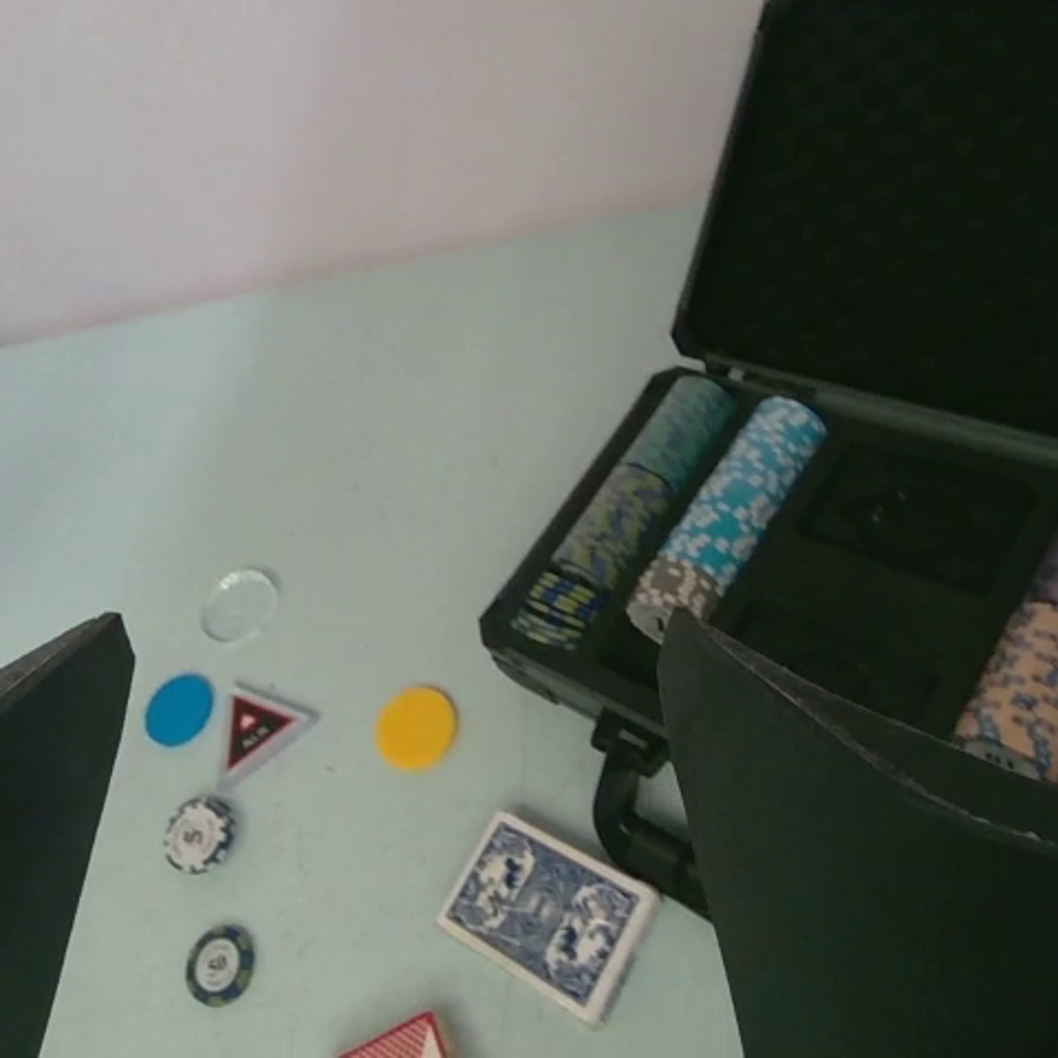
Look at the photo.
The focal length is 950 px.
Query: How wide must the gripper open to fit around the blue deck? Measure in centimetres.
Result: Maybe 9.1 cm.
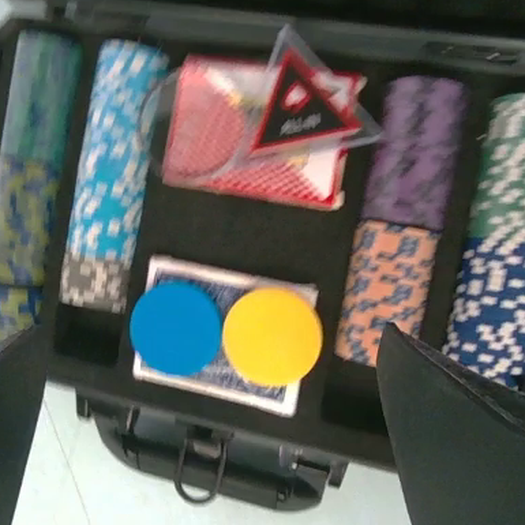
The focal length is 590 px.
Query: How wide must the gripper open to fit around the yellow disc @ x=273, y=336? Measure in centimetres.
Result: Maybe 5.1 cm.
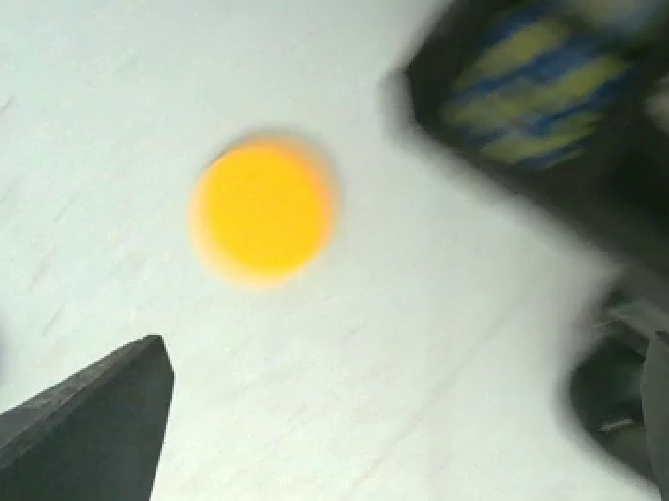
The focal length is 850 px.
Query: How wide must the gripper open to fit around the small flat yellow plastic disc? Measure in centimetres.
Result: Maybe 5.9 cm.
